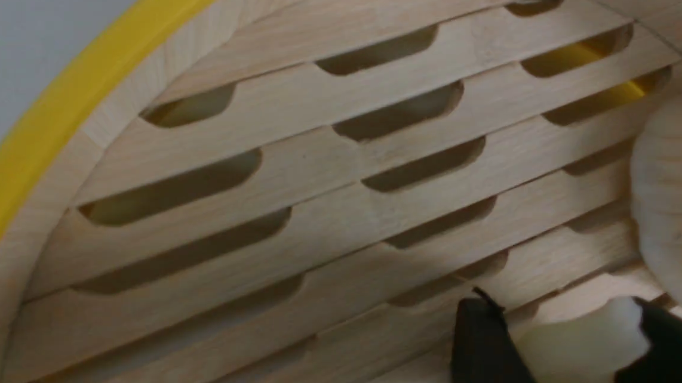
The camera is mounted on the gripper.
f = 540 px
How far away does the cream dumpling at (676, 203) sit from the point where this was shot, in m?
0.129m
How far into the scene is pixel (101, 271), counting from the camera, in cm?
9.5cm
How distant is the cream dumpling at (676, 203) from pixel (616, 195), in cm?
1.3cm
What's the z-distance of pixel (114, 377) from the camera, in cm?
9.8cm
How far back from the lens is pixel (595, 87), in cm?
13.3cm
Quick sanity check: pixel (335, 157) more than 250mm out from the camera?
No
